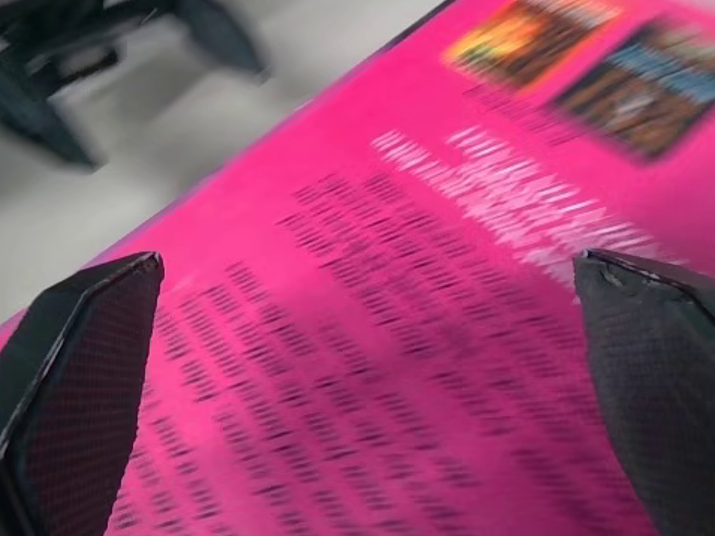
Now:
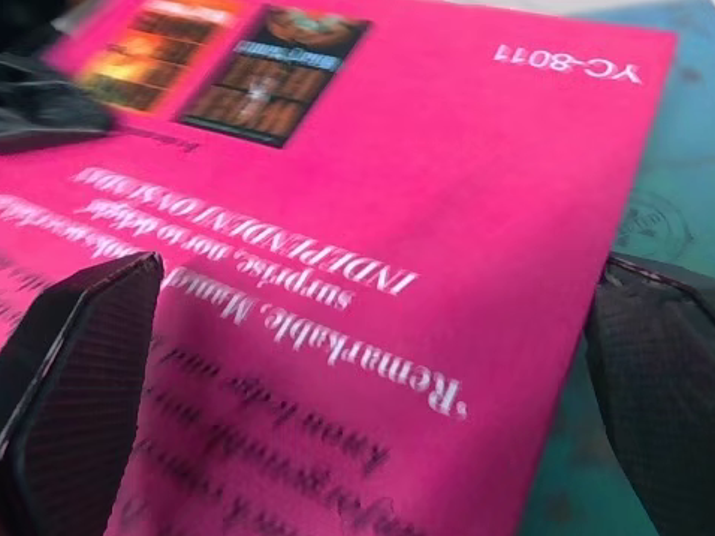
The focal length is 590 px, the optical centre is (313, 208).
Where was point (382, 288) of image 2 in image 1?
hidden
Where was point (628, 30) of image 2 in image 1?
out of view
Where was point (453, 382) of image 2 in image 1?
hidden
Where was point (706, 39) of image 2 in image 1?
out of view
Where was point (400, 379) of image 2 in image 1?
hidden
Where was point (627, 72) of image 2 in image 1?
out of view
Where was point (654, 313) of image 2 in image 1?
on the gripper
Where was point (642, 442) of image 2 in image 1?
on the gripper
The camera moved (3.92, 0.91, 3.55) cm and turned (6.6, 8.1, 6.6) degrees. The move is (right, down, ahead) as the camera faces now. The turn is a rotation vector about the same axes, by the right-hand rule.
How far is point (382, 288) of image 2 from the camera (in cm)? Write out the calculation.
In image 1: hidden, so can't triangulate
Depth by eye ≈ 10.1 cm
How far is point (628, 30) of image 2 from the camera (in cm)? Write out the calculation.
In image 1: out of view, so can't triangulate
Depth by eye ≈ 12.5 cm
